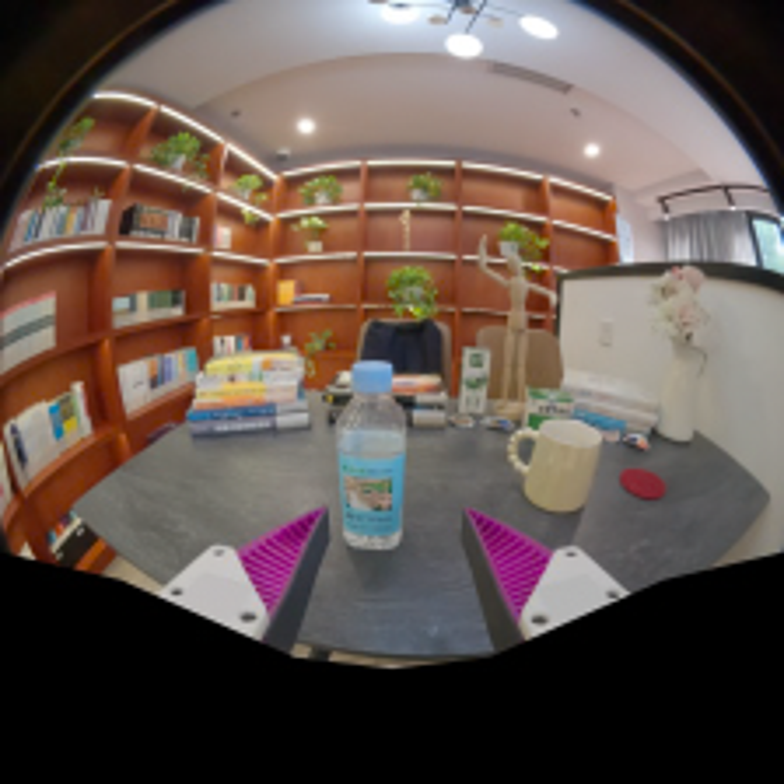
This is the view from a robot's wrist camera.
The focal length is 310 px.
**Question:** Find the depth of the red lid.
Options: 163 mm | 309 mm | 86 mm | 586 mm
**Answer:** 309 mm

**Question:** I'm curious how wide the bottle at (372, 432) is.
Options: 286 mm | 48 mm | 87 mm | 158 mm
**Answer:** 48 mm

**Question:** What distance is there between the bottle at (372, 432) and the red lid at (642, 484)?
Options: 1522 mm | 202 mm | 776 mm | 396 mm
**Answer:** 396 mm

